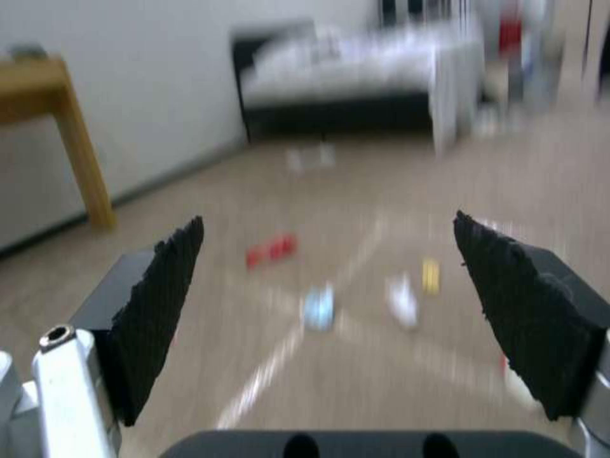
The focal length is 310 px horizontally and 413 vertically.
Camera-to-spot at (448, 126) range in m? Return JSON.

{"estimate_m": 2.01}

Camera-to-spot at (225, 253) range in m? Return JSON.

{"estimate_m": 1.43}

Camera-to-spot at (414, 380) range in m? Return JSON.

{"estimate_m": 0.74}

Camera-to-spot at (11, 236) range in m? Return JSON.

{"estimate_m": 1.87}

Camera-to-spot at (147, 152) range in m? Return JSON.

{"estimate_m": 2.44}

